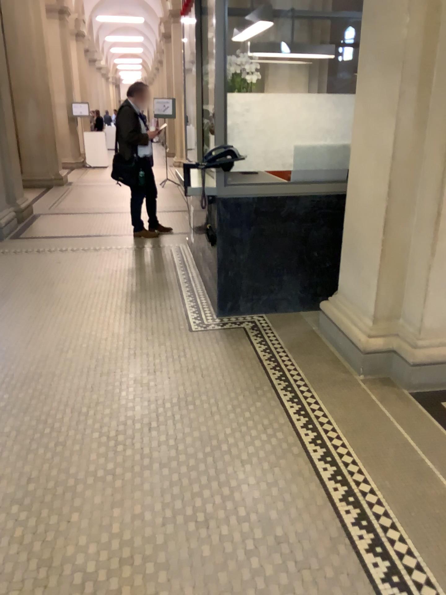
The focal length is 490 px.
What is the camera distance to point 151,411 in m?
2.57

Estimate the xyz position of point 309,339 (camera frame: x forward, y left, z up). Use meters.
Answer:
(3.41, -0.59, -0.30)

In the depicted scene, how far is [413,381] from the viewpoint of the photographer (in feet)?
8.94

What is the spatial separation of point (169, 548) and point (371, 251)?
6.31 ft

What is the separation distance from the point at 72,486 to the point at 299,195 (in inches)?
96.6

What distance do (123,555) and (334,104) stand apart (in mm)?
3035

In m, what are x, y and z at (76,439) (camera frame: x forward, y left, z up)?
(2.34, 0.70, -0.68)

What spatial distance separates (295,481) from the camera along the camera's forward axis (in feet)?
6.79

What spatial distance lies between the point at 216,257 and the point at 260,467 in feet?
5.94

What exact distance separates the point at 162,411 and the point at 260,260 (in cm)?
153

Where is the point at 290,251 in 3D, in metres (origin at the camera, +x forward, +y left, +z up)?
(3.70, -0.50, 0.34)

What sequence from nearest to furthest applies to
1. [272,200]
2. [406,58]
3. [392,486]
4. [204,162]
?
[392,486]
[406,58]
[204,162]
[272,200]

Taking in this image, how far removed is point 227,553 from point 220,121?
8.75 ft

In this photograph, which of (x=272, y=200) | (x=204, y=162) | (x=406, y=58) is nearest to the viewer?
(x=406, y=58)

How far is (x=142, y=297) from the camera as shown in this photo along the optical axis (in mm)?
4160

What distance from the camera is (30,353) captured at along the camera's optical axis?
3.20 metres

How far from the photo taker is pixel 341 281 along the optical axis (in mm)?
3320

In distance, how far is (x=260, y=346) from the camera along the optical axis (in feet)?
10.9

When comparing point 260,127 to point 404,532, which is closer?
point 404,532

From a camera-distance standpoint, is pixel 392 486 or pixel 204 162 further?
pixel 204 162

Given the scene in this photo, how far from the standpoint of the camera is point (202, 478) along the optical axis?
209 centimetres

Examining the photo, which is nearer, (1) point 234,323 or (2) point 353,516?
(2) point 353,516

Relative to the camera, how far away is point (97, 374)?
2.93 metres
